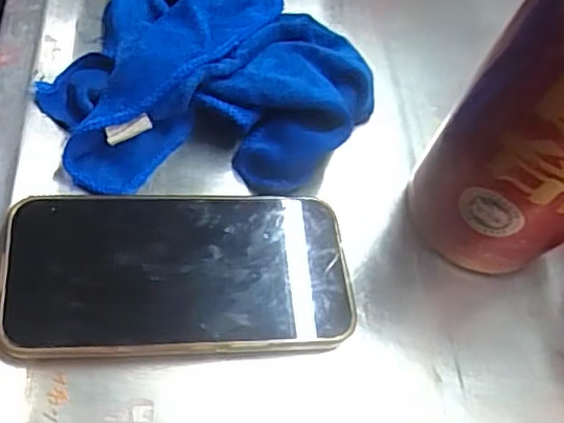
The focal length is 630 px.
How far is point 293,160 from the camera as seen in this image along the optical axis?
32.4 centimetres

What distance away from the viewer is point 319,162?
0.325 meters

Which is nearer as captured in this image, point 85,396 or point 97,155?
point 85,396

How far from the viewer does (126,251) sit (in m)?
0.285

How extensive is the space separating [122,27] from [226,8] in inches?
2.33

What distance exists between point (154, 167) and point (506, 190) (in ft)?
0.562

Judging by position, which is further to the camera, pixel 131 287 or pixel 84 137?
pixel 84 137

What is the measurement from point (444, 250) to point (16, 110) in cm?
23.2

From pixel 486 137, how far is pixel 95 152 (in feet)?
0.607

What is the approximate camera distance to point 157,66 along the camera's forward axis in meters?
0.311

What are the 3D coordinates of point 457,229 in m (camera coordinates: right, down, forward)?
(0.082, 0.009, 0.308)

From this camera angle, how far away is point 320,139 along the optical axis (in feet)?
1.052

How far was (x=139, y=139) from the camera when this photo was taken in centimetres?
32.0

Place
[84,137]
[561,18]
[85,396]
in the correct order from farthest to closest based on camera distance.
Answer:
[84,137]
[85,396]
[561,18]

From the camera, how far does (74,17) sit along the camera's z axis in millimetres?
368

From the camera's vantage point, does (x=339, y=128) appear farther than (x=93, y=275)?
Yes

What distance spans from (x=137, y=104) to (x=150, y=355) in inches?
4.89

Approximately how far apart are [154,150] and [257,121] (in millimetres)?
57

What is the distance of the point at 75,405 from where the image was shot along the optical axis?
262 mm

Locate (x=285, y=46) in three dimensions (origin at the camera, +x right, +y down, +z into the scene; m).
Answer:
(0.001, -0.089, 0.341)

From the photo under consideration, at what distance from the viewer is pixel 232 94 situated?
321 millimetres

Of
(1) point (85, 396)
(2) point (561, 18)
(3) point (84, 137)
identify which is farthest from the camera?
(3) point (84, 137)

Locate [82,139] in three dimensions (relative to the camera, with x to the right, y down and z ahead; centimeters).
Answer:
(-10.1, -3.6, 30.9)
